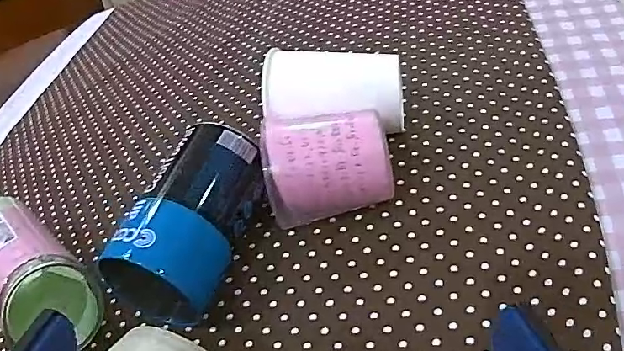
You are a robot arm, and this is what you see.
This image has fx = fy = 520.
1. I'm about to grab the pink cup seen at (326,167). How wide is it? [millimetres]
67 millimetres.
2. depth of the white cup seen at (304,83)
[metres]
0.319 metres.
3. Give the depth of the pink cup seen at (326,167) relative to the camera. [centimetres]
27.6 centimetres.
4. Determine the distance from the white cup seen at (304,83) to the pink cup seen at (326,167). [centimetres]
6.8 centimetres.
